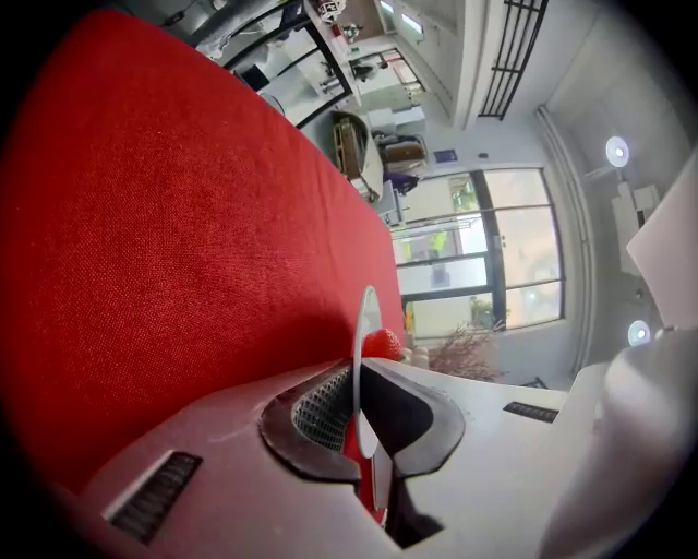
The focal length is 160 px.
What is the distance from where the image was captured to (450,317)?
316.5 cm

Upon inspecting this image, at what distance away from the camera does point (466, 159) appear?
2.528 metres

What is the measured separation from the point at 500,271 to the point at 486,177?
2.025 meters

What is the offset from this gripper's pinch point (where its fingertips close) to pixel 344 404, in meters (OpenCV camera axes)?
(-0.014, 0.023, -0.024)

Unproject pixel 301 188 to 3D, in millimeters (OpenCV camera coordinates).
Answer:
(-39, -67, 113)

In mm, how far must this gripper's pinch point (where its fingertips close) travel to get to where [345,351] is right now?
43

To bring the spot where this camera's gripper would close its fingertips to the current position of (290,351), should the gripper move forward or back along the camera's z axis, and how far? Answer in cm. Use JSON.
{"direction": "back", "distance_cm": 2.3}

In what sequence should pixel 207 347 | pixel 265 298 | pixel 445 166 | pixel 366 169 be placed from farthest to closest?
pixel 445 166 → pixel 366 169 → pixel 265 298 → pixel 207 347

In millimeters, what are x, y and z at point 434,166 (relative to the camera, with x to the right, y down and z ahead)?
(1626, -2229, 2748)

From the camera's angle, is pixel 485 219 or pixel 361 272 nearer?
pixel 361 272

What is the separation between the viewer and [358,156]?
2039 mm

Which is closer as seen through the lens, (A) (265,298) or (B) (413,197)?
(A) (265,298)

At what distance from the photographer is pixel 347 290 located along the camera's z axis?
0.556 feet

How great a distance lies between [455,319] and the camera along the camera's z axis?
10.279ft

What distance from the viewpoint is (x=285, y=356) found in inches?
3.26

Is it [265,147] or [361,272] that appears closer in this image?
[265,147]

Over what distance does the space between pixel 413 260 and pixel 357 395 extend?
3.557 meters

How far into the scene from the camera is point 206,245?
0.051m

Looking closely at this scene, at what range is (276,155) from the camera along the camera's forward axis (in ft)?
0.288

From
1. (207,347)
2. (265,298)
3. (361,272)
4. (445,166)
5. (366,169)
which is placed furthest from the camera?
(445,166)

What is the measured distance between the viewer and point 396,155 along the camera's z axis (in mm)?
2601

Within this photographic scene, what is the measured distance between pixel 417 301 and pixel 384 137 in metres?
3.435

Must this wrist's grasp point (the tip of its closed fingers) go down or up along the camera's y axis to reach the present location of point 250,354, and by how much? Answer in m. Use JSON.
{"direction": "up", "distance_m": 0.019}

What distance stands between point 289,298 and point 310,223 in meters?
0.061

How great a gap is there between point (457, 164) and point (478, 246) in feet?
5.631

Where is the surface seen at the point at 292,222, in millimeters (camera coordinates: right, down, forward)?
(-40, -37, 102)

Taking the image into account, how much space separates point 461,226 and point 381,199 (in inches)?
70.42
